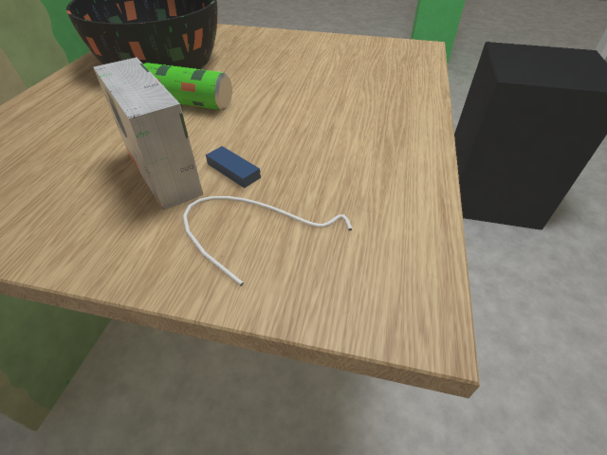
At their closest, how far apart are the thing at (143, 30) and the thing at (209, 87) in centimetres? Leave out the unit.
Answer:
2.2
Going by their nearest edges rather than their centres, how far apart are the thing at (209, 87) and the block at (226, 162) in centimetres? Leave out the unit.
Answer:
10.1
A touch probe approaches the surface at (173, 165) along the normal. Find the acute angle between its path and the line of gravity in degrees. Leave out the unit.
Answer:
90
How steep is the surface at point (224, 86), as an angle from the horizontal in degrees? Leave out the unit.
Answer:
89
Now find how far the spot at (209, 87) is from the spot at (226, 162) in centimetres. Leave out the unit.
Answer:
14.9
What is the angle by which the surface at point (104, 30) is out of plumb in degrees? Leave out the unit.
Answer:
4
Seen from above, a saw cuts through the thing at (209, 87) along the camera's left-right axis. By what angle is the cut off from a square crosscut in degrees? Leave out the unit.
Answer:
75
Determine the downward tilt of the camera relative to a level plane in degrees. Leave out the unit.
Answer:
46
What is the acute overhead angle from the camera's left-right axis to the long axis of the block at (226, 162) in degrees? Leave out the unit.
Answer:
42
